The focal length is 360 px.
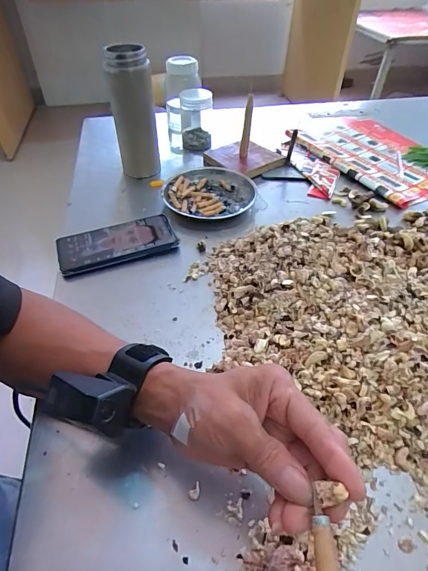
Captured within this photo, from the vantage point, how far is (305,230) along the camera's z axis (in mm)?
480

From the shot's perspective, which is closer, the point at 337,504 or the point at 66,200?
the point at 337,504

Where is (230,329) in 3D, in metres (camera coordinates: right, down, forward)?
(0.018, 0.047, 0.397)

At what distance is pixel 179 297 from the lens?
433mm

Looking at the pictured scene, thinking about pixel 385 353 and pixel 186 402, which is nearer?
pixel 186 402

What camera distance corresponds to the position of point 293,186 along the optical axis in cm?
62.1

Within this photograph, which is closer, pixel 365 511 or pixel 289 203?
pixel 365 511

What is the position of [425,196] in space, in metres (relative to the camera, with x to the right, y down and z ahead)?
(0.345, -0.146, 0.596)

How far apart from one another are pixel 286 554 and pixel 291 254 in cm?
29.2

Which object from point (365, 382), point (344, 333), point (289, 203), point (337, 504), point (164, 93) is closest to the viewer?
point (337, 504)

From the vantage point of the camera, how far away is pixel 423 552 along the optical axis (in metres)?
0.261

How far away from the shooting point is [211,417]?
0.221 m

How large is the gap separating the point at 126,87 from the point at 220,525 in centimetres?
56.9

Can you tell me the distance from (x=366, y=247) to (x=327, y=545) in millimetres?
341

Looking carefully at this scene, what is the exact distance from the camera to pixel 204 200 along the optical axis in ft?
1.821

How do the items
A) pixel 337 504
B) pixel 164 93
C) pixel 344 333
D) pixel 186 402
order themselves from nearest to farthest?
pixel 337 504 → pixel 186 402 → pixel 344 333 → pixel 164 93

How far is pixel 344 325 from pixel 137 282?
0.251m

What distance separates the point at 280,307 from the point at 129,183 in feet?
1.191

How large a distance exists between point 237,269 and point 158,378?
0.216 meters

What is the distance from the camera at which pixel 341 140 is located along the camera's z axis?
2.391 feet

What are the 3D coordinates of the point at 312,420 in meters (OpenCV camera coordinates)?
(0.060, 0.082, 0.221)

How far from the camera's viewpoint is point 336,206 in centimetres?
57.7

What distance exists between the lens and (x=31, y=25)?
528mm
